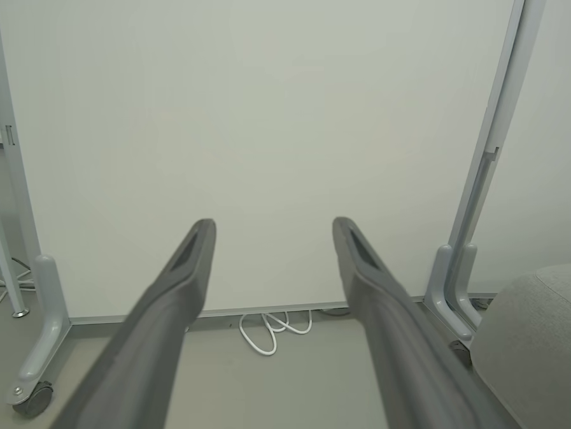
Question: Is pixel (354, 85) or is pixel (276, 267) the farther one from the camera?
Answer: pixel (276, 267)

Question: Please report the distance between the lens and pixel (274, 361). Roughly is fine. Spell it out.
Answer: seven hundred fifty-four millimetres

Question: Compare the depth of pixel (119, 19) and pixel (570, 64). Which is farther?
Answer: pixel (570, 64)

